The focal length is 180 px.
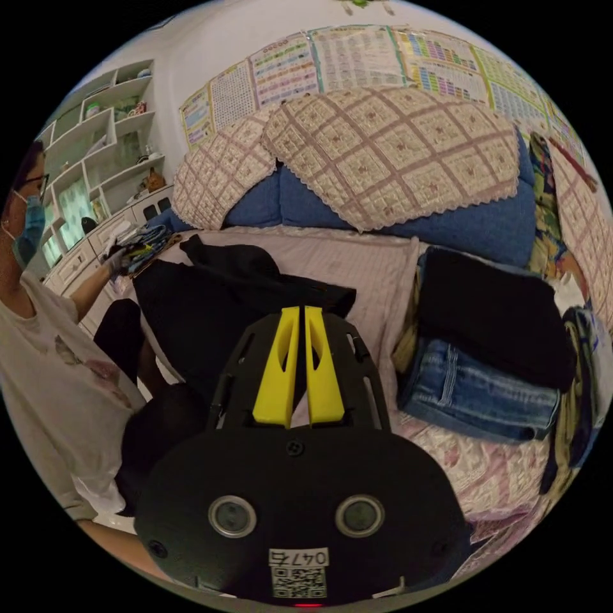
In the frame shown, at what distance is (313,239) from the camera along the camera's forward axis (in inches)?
24.80

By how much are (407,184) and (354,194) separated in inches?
6.98

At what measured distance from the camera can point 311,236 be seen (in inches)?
25.61

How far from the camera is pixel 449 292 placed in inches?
8.38

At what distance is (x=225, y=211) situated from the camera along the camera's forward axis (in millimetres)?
814

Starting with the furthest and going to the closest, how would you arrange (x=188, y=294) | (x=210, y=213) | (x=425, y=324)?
(x=210, y=213) → (x=188, y=294) → (x=425, y=324)

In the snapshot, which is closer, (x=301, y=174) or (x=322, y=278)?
(x=322, y=278)

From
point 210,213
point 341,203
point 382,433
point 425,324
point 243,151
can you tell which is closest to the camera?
point 382,433

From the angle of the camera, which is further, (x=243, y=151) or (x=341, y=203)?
(x=243, y=151)

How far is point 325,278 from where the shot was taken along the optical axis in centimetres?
45.6

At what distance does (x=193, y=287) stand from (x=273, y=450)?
55.1 centimetres

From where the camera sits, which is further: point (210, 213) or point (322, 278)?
point (210, 213)

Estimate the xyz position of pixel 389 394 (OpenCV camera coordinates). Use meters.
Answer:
(0.118, 0.119, 0.218)

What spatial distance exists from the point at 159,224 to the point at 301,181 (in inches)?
51.30

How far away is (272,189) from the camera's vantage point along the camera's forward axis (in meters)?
0.719

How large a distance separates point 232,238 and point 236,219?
14.6 centimetres

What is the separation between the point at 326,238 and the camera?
0.622 m

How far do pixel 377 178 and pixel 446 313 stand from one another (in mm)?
500

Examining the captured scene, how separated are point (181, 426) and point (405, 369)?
0.407 m

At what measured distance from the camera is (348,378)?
7.2cm

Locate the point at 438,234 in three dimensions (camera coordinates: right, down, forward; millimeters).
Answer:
(415, -232, 436)

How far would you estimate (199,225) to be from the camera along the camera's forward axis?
0.970 metres

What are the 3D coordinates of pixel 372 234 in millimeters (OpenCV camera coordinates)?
(249, -276, 600)
